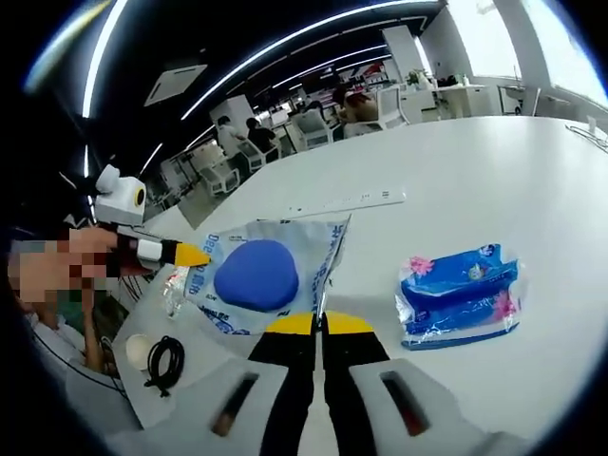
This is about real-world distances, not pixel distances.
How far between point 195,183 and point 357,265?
5608 millimetres

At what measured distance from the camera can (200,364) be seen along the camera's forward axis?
205 mm

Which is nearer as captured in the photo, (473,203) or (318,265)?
(318,265)

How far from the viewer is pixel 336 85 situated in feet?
8.409

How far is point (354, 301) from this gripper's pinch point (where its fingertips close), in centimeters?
10.9

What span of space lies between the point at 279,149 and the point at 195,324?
305.7 cm

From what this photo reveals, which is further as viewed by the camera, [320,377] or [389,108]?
[389,108]

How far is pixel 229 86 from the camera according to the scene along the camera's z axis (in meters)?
4.197

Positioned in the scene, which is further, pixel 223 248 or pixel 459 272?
pixel 223 248

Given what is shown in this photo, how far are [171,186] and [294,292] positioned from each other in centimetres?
579.6

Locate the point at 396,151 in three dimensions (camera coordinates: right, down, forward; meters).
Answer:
(0.249, -0.213, 0.542)

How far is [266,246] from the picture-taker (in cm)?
20.4

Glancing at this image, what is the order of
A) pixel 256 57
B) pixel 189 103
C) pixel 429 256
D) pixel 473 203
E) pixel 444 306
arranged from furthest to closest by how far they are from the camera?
pixel 189 103
pixel 256 57
pixel 473 203
pixel 429 256
pixel 444 306

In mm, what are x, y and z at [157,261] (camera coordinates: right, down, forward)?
(-184, 47, 180)

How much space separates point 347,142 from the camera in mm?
826

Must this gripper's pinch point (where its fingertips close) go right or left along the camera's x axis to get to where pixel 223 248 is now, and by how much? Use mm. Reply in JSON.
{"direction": "left", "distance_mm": 127}

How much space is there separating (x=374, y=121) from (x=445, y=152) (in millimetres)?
1825

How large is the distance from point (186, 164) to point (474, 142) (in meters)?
5.838

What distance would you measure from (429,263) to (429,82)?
10.599ft

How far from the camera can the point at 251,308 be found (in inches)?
6.71

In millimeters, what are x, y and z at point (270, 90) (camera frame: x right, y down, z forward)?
(-766, -2325, 2945)

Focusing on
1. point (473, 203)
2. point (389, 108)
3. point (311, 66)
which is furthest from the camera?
point (311, 66)

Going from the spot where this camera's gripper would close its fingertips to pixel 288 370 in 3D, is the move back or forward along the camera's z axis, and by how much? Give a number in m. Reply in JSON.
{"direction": "back", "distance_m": 0.073}

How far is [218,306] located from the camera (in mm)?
183

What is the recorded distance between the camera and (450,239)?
227mm

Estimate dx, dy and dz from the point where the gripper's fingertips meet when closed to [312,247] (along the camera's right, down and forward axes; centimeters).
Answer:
(-1.3, -3.2, 6.1)

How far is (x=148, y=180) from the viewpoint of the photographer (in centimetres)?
394.7
